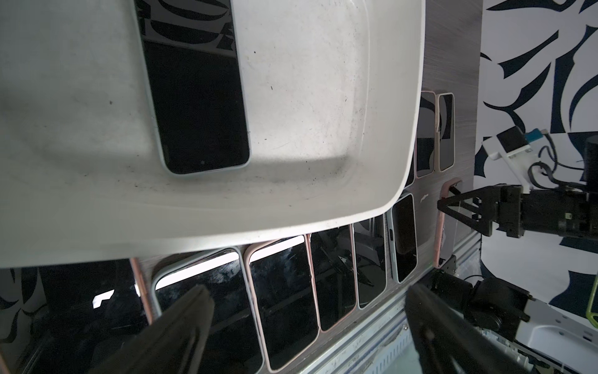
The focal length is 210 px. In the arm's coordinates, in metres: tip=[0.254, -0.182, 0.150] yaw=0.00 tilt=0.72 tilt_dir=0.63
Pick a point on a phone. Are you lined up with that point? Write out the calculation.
Phone: at (187, 34)
Going straight down, the gripper lands at: (223, 229)
Offset right in the picture ~ -0.026 m
Offset up in the picture ~ 0.158 m
Picture right, in the arm's axes = (cos(yaw), sin(yaw)) = (cos(0.00), sin(0.00)) = (1.000, 0.000)
Picture up, in the arm's axes = (-sin(yaw), cos(yaw)) = (0.000, 1.000)
Move = offset right * picture right + offset up * picture up = -0.026 * (1.000, 0.000) + 0.158 * (0.000, 1.000) = (-0.026, 0.158) m
New position = tip + move = (0.254, -0.182) + (-0.026, 0.158) = (0.228, -0.024) m
Length of the move = sqrt((-0.026)**2 + 0.158**2) = 0.160 m
Lined up (within 0.02 m)? 0.160 >= 0.02, so no
